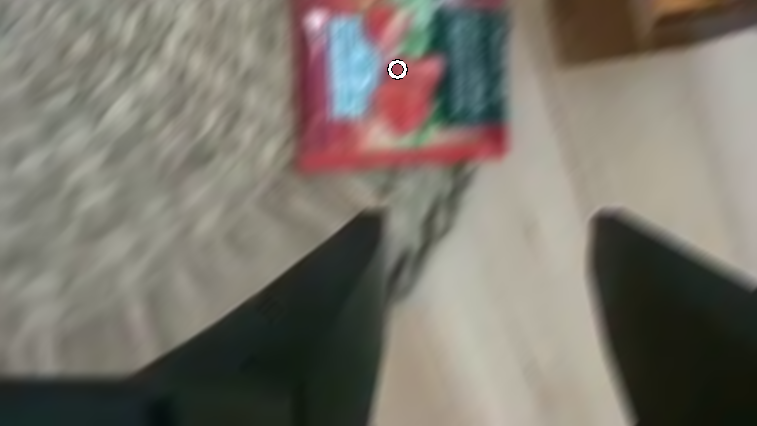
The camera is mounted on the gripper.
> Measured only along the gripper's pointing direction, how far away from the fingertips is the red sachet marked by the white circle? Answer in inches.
4.9 inches
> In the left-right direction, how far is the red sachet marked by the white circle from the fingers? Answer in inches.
0.8 inches left
